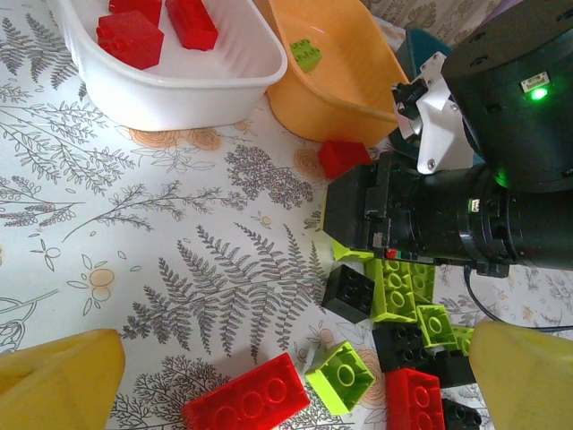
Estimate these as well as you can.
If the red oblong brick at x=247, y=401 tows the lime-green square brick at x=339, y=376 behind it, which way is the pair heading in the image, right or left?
Left.
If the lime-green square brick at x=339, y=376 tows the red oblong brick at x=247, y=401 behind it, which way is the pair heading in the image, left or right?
Right.
